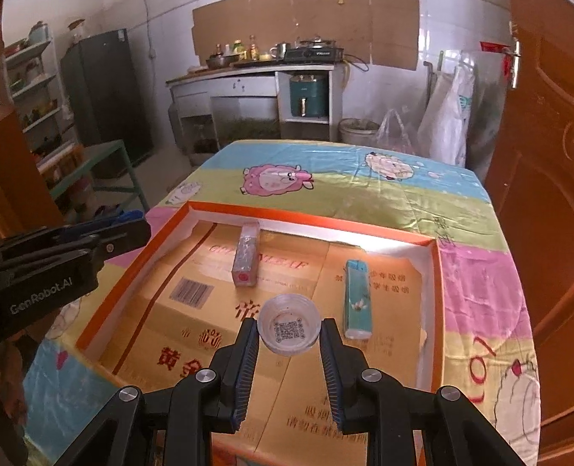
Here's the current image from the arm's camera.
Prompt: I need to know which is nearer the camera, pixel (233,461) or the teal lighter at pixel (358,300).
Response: Pixel (233,461)

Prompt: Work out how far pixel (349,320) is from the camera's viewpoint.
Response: 0.194 meters

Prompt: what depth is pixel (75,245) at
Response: 0.099 meters

